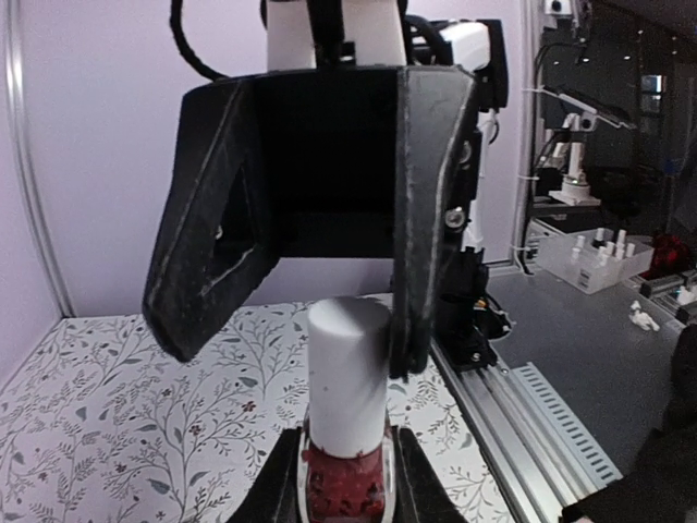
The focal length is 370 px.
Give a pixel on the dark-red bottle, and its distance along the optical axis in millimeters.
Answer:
(343, 493), 64 millimeters

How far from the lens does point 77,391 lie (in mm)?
435

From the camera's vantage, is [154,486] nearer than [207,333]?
No

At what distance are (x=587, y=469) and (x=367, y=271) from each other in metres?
0.523

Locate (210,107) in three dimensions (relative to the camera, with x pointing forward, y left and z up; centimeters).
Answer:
(9.4, 3.8, 4.2)

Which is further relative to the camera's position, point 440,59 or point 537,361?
point 537,361

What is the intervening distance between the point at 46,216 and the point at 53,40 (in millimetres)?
360

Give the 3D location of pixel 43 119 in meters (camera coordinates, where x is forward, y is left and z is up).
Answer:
(0.532, 0.598, 0.272)

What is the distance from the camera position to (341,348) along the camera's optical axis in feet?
0.198

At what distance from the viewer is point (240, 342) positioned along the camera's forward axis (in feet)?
1.861

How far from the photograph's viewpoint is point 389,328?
6.3cm

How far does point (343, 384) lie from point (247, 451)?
1.239ft

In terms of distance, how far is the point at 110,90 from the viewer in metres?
0.542

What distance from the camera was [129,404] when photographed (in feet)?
1.389

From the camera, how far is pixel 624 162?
3568mm

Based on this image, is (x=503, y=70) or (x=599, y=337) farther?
(x=599, y=337)

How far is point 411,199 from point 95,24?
0.759 m

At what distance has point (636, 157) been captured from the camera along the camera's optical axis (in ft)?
11.465
